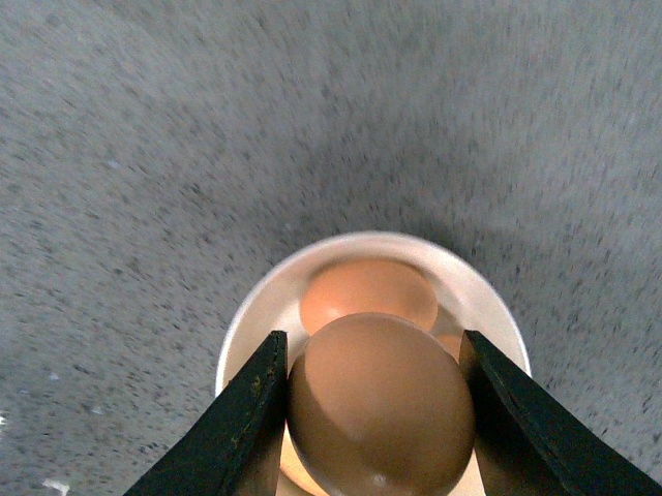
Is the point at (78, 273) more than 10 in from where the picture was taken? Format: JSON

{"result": false}

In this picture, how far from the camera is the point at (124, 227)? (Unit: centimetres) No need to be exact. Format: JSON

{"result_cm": 19}

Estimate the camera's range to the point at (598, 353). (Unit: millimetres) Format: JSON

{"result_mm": 196}

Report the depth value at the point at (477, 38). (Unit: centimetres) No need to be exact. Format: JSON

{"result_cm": 21}

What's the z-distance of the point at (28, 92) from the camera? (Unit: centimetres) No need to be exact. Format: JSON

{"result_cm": 20}

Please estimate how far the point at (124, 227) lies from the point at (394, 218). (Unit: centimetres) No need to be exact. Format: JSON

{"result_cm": 13}

